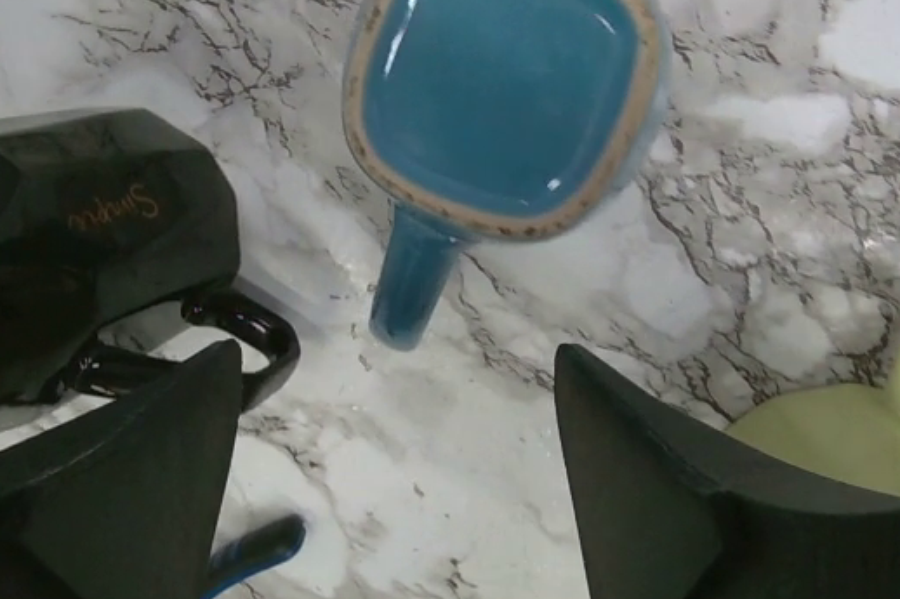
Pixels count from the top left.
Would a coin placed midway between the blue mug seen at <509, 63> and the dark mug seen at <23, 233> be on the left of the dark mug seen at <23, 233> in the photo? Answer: No.
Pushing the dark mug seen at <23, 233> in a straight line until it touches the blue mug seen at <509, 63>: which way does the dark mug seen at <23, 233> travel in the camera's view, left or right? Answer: Right.
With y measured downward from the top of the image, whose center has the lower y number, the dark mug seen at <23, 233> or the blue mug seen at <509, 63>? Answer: The blue mug.
